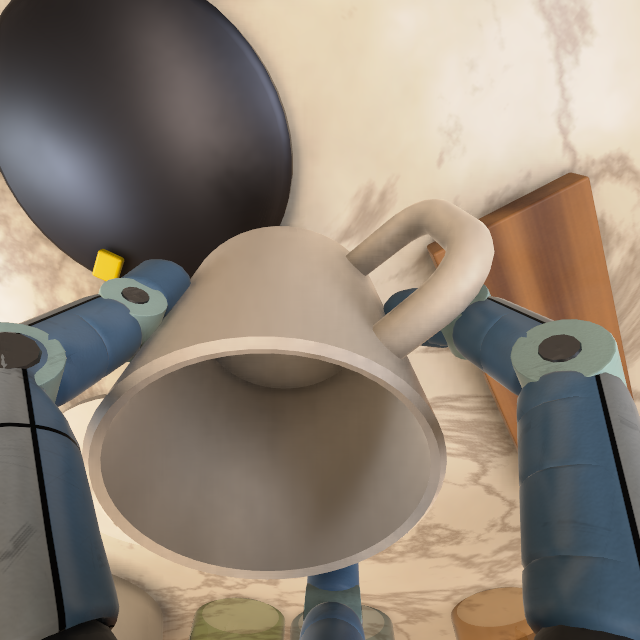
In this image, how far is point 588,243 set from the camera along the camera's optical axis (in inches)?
9.54

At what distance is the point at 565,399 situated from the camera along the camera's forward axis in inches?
2.45

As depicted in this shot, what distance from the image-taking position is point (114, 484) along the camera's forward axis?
0.096 m

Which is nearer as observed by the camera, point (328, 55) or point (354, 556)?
point (354, 556)

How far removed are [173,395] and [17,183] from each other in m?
0.196

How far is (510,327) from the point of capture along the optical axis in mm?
83

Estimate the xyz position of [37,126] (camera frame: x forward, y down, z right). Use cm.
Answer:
(21.2, -11.1, -16.2)

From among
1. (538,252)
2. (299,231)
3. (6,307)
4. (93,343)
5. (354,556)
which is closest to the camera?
(93,343)

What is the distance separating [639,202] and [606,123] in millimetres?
62

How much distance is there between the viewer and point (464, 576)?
1.586 ft

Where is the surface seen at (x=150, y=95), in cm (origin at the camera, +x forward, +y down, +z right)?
(20.5, -12.4, -9.4)

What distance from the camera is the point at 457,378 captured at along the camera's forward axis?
322 millimetres

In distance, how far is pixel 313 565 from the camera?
0.377ft

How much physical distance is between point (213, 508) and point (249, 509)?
0.042ft

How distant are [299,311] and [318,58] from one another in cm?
19.3

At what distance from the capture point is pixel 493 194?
246 mm

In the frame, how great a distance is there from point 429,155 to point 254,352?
0.212 meters

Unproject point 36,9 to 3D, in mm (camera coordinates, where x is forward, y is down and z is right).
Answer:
(186, -156, -143)

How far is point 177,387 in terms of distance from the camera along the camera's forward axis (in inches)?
5.50

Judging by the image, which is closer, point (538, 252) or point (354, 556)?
point (354, 556)

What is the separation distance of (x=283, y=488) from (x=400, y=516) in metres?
0.049

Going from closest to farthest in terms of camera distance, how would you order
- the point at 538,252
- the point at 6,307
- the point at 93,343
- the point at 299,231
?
the point at 93,343 < the point at 299,231 < the point at 538,252 < the point at 6,307

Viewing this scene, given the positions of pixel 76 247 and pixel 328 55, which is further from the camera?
pixel 76 247
